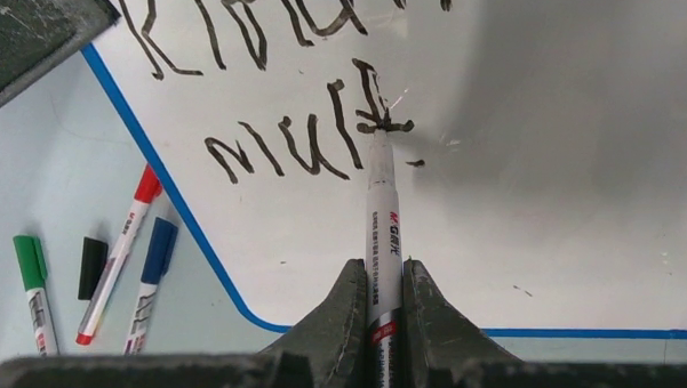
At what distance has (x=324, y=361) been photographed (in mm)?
76

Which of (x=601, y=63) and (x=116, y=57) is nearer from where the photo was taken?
(x=601, y=63)

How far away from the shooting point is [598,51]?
135 mm

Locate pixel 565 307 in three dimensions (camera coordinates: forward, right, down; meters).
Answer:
(0.198, 0.094, 0.048)

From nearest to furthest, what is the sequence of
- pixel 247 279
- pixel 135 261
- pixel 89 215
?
pixel 247 279 < pixel 135 261 < pixel 89 215

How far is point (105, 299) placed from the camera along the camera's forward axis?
330 mm

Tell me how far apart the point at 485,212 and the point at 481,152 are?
0.088 ft

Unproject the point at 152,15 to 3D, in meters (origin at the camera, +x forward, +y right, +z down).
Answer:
(0.167, -0.061, -0.058)

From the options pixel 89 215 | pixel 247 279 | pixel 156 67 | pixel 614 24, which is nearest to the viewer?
pixel 614 24

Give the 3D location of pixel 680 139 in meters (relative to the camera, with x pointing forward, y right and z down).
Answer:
(0.143, 0.105, -0.017)

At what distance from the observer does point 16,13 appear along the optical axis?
0.167 m

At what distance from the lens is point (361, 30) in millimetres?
151

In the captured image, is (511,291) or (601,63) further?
(511,291)

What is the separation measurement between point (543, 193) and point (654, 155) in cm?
3.7

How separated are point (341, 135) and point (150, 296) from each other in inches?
8.11

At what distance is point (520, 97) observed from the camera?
150mm

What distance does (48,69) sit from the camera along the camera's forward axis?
0.177m

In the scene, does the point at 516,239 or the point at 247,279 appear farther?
the point at 247,279

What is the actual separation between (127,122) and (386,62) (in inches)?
4.21

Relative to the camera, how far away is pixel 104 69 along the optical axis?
0.185 metres

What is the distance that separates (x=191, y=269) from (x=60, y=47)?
175mm

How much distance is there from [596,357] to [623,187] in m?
0.106

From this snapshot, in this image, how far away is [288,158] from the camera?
0.189 meters
